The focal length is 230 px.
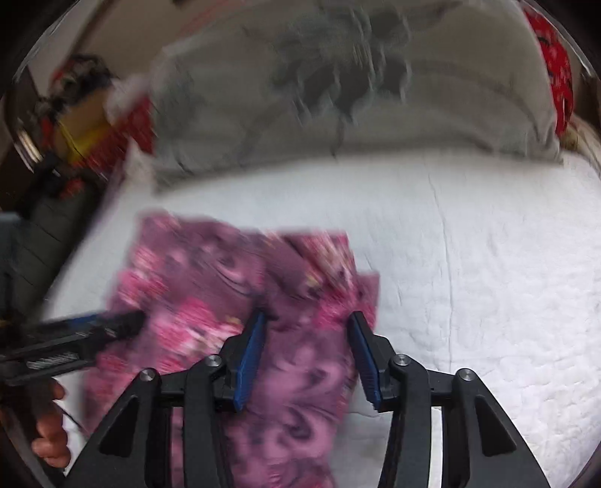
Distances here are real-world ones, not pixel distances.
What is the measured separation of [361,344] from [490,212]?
0.569 feet

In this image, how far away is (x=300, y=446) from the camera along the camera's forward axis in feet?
0.24

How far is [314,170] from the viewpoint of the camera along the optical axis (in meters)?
0.24

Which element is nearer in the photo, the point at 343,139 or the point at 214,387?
the point at 214,387

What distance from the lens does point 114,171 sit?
52.4cm

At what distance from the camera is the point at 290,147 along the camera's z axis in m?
0.25

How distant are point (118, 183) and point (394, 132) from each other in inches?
28.61

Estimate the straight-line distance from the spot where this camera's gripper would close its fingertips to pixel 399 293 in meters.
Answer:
0.06

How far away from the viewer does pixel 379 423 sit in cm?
9.7

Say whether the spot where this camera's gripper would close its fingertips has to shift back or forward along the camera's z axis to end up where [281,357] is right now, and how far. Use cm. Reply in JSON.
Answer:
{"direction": "back", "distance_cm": 2.7}

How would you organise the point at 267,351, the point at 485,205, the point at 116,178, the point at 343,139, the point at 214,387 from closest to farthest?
the point at 214,387 → the point at 267,351 → the point at 485,205 → the point at 343,139 → the point at 116,178

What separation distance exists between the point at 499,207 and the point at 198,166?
1.200ft

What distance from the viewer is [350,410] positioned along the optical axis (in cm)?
10.6

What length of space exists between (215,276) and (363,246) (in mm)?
106

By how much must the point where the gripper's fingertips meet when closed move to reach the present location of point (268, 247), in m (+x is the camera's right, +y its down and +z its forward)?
(-0.022, -0.040, 0.006)

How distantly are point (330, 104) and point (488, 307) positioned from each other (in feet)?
0.78

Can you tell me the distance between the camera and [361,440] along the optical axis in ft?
0.31

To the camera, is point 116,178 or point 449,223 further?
point 116,178

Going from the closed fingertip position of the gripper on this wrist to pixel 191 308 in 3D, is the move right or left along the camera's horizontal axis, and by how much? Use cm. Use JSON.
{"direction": "left", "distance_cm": 6.9}

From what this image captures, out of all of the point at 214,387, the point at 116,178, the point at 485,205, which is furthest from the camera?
the point at 116,178

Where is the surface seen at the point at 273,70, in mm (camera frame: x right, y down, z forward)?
(-36, -212, 202)

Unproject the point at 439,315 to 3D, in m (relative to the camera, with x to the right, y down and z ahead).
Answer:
(0.086, 0.040, 0.125)

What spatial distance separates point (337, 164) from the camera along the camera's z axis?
23.7cm

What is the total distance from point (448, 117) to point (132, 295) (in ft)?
1.10

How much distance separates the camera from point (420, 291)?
5.38 inches

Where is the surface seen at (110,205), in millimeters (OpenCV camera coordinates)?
(-534, -132, 458)
